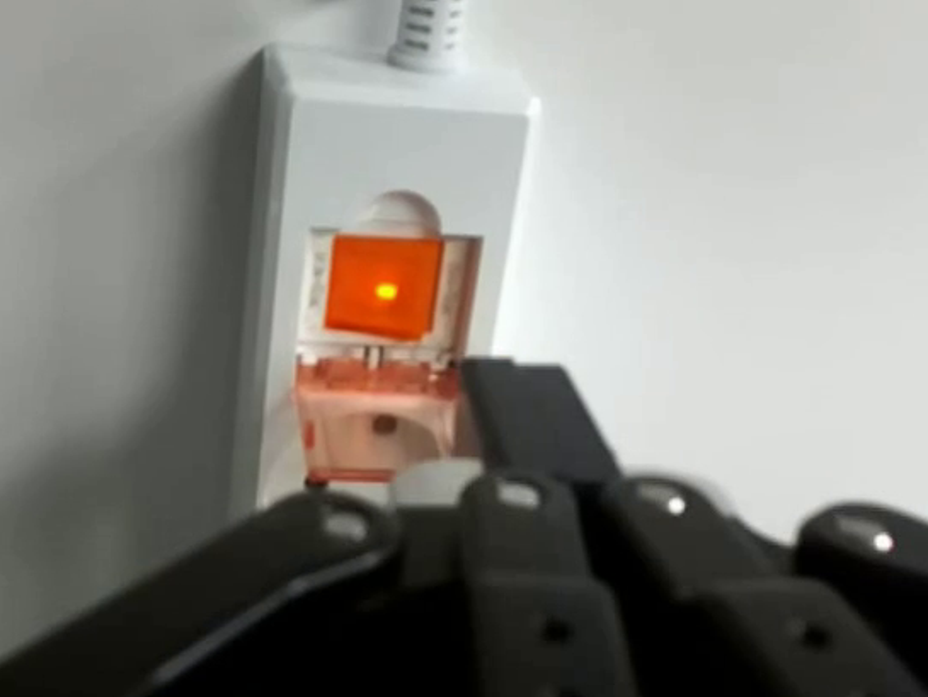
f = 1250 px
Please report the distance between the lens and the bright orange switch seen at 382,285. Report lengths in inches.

about 9.5 inches

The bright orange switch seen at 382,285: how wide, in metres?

about 0.021 metres

